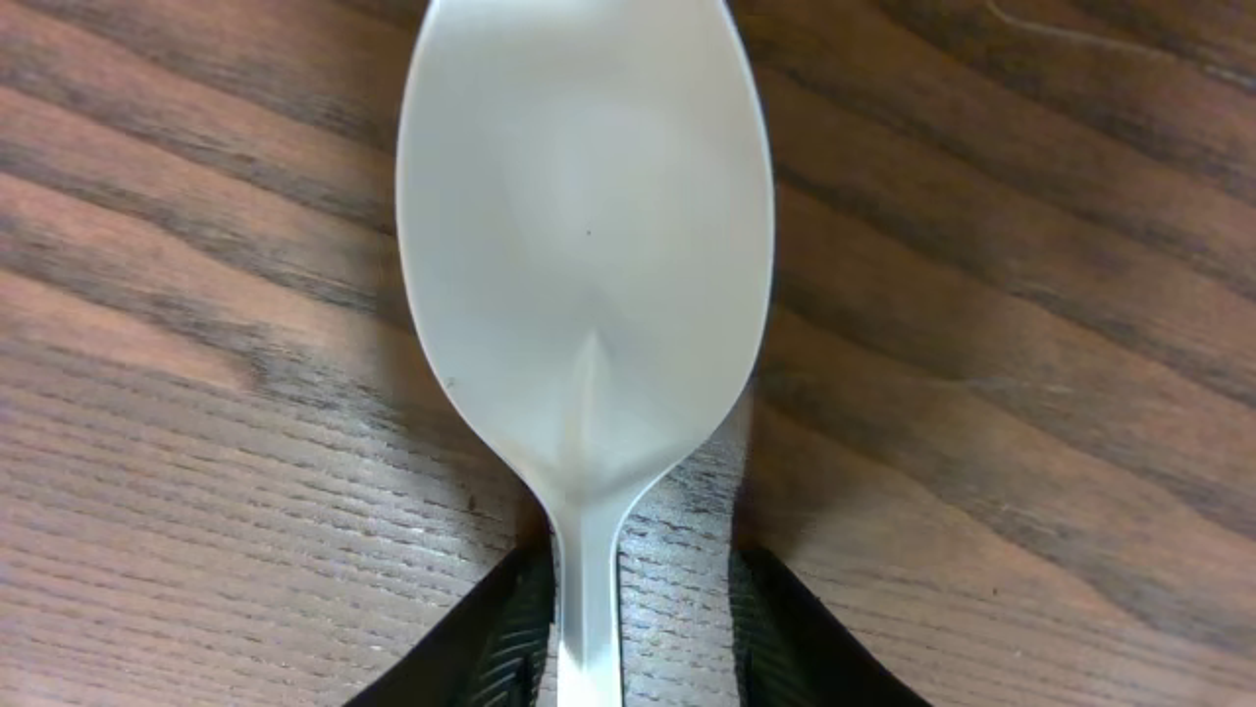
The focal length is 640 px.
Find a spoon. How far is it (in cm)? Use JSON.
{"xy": [585, 173], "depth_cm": 6.7}
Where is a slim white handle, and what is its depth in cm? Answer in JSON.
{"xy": [577, 627], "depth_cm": 9.1}
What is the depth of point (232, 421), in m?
0.085
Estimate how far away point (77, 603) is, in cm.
9.9
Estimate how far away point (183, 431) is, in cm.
8.6
